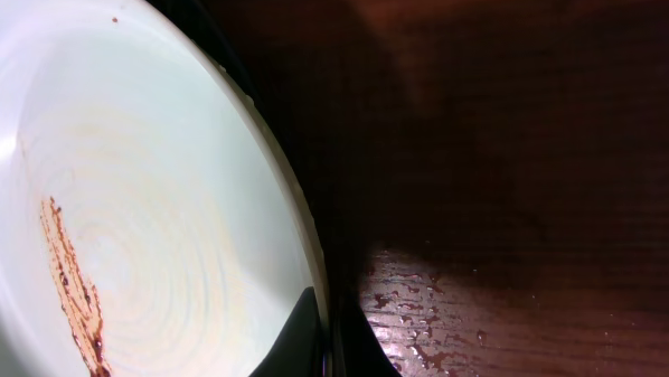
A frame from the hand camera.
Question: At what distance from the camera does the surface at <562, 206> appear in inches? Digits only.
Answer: 4.0

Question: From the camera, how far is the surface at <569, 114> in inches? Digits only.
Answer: 3.9

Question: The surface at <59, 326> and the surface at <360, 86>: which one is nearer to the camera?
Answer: surface at <360, 86>

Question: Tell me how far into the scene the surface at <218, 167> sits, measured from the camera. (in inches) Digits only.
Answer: 4.4

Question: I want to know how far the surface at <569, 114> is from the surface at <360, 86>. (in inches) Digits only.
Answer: 2.3

